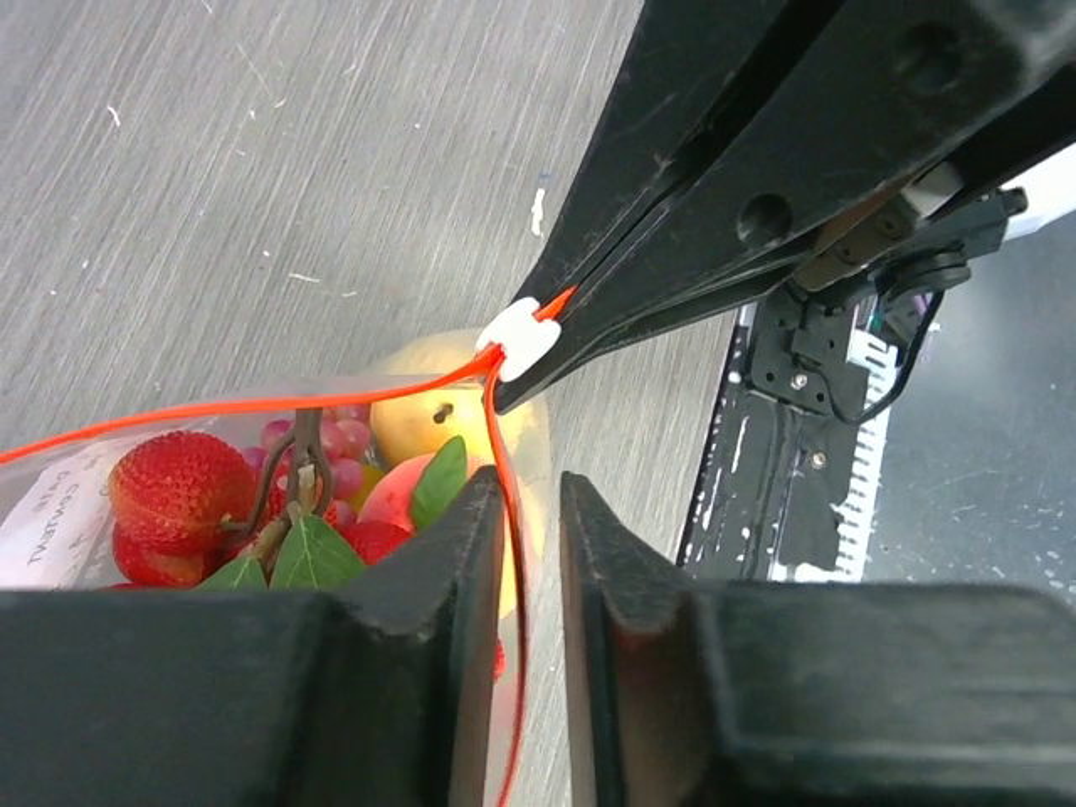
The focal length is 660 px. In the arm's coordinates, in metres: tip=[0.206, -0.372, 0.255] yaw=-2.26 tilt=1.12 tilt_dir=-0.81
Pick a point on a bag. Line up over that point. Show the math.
Bag: pixel (140, 500)
Going straight down, the gripper lands at: (430, 527)
Offset right in the image ≈ -0.100 m
Offset up in the image ≈ -0.002 m
Image right, in the arm's axes = (cos(yaw), sin(yaw)) = (cos(-2.26), sin(-2.26)) = (-0.636, -0.772)
Image up, in the arm's axes = (-sin(yaw), cos(yaw)) = (0.772, -0.636)
Move = offset right × image right + offset up × image up = -0.100 × (-0.636, -0.772) + (-0.002) × (0.772, -0.636) = (0.062, 0.078) m
Target = tip + move = (0.206, -0.372) + (0.062, 0.078) = (0.268, -0.294) m
Length of the move = √(0.062² + 0.078²) = 0.100 m
Lined up before moving (within 0.02 m)? 0.100 ≥ 0.02, so no
